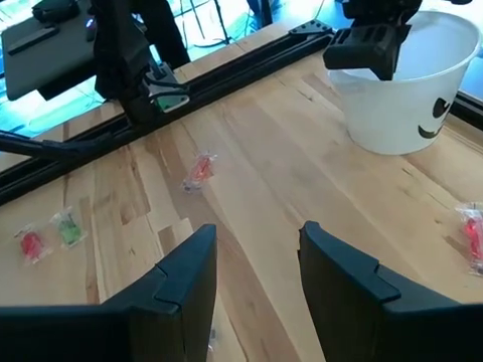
Query: How far must I translate sideways so my jaws align with the white bucket at (395, 111)?
(A) 0.163 meters left
(B) 0.163 meters right
Result: B
Query: Up-down offset from the TCP line to the white bucket at (395, 111), per the wrist camera?
Result: 0.005 meters up.
Query: How far is the white bucket at (395, 111) in front of your fingers, counting only the direction they point?
(A) 0.403 meters
(B) 0.250 meters
(C) 1.045 meters
(D) 0.649 meters
Result: B
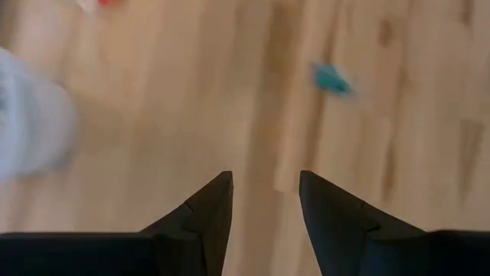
Query: How far must I translate sideways so my jaws align with the white bucket at (38, 121)?
(A) 0.180 meters right
(B) 0.180 meters left
Result: B
Query: How far is the white bucket at (38, 121) in front of your fingers, counting only the direction they point?
(A) 0.045 meters
(B) 0.021 meters
(C) 0.096 meters
Result: C
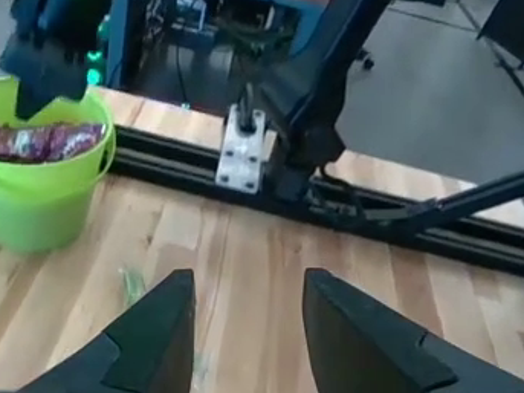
Query: How far must I translate sideways so my jaws align with the lime green bucket at (28, 198)?
(A) 0.163 meters left
(B) 0.163 meters right
Result: A
Query: How far is the lime green bucket at (28, 198) in front of your fingers, counting only the direction they point?
(A) 0.294 meters
(B) 0.167 meters
(C) 0.518 meters
Result: A
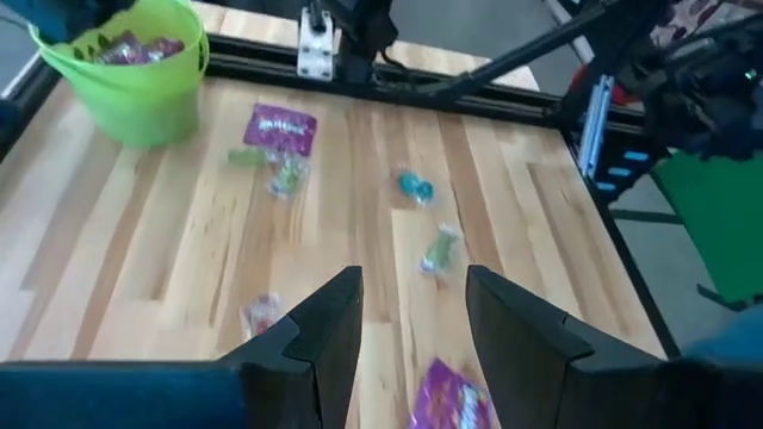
Query: How far must I translate sideways so my jaws align with the lime green bucket at (138, 99)?
(A) 0.253 meters right
(B) 0.253 meters left
Result: B
Query: How far is the magenta-purple candy packet at (281, 126) in front of your fingers, counting only the direction they point?
(A) 0.416 meters
(B) 0.842 meters
Result: A
